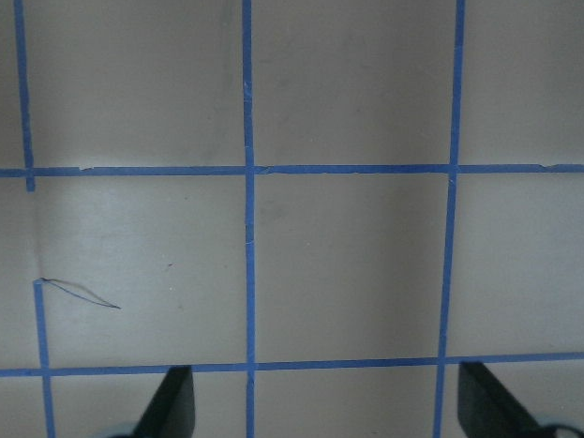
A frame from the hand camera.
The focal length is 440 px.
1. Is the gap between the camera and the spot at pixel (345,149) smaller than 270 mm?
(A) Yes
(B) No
(B) No
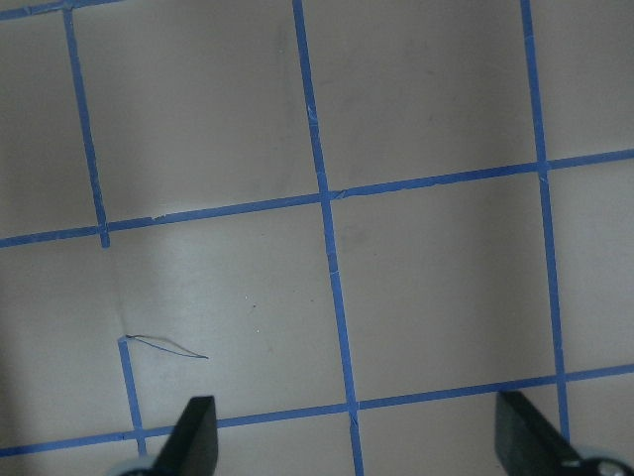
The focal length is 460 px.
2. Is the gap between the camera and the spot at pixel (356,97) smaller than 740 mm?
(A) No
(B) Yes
(B) Yes
